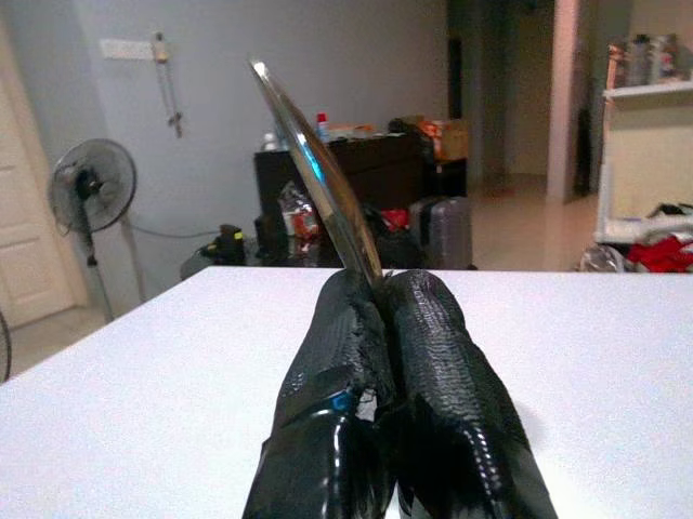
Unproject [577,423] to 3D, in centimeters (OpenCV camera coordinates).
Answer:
(18.9, 13.6, 35.3)

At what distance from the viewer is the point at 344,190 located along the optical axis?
92mm

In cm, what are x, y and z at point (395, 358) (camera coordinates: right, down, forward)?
(0.8, 1.7, 7.1)

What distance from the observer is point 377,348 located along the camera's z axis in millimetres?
66

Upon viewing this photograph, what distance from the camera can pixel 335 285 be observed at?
0.083 metres

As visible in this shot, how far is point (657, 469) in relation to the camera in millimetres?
303

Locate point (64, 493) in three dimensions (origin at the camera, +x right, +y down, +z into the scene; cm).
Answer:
(-22.5, 19.2, 35.3)

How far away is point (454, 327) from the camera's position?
0.239 ft

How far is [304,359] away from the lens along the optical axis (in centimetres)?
6.7

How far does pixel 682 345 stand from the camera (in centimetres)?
44.1

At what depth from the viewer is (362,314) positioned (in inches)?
2.88

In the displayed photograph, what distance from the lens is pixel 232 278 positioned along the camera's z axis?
841 millimetres
